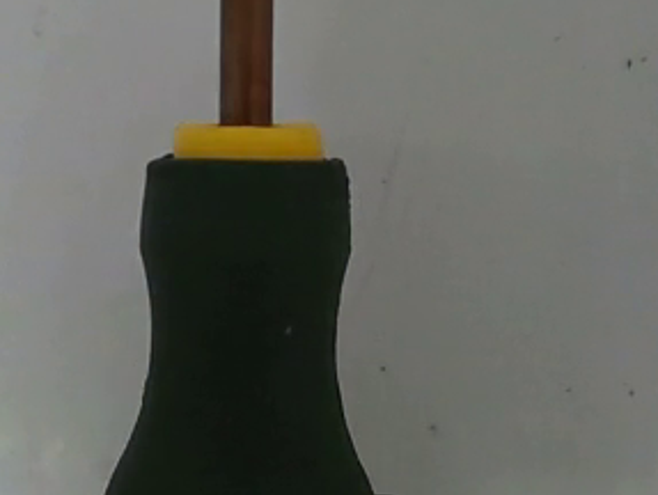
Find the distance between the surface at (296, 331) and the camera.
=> 0.076 m
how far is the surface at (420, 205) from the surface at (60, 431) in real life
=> 0.055 m
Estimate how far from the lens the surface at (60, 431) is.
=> 0.115 m
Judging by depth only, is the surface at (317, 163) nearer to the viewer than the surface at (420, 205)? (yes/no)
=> yes
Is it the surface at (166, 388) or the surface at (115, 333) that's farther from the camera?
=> the surface at (115, 333)
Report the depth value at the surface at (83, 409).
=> 0.115 m
